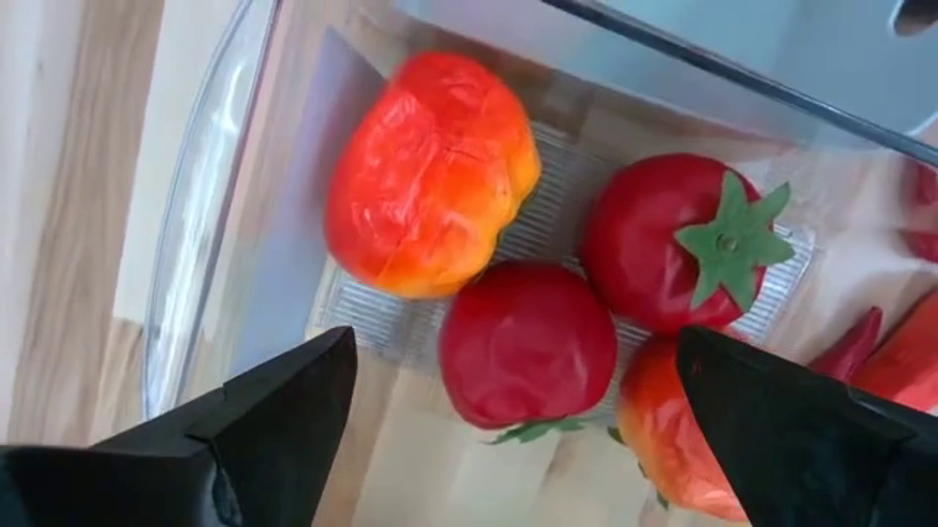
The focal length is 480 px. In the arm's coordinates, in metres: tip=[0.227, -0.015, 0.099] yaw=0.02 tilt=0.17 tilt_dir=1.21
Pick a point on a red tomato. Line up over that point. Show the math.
Red tomato: pixel (529, 330)
Going straight down, the gripper lands at: (494, 297)
Error right in the picture ≈ 0.011 m
Error up in the picture ≈ -0.009 m
Picture right, in the arm's axes = (cos(yaw), sin(yaw)) = (cos(0.02), sin(0.02)) = (1.000, 0.020)
Picture up, in the arm's axes = (-sin(yaw), cos(yaw)) = (-0.020, 1.000)
Move = error right · picture right + error up · picture up = 0.011 · (1.000, 0.020) + (-0.009) · (-0.020, 1.000) = (0.011, -0.009) m
Target = tip + move = (0.227, -0.015) + (0.011, -0.009) = (0.238, -0.024) m
Distance to move = √(0.011² + (-0.009)²) = 0.014 m
Already lined up (within 0.02 m)? 0.014 < 0.02, so yes
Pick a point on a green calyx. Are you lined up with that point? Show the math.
Green calyx: pixel (735, 246)
Going straight down, the gripper lands at: (494, 297)
Error right in the picture ≈ 0.074 m
Error up in the picture ≈ 0.018 m
Picture right, in the arm's axes = (cos(yaw), sin(yaw)) = (cos(0.02), sin(0.02)) = (1.000, 0.020)
Picture up, in the arm's axes = (-sin(yaw), cos(yaw)) = (-0.020, 1.000)
Move = error right · picture right + error up · picture up = 0.074 · (1.000, 0.020) + 0.018 · (-0.020, 1.000) = (0.074, 0.019) m
Target = tip + move = (0.227, -0.015) + (0.074, 0.019) = (0.301, 0.004) m
Distance to move = √(0.074² + 0.019²) = 0.076 m
Lined up (within 0.02 m)? 0.076 ≥ 0.02, so no
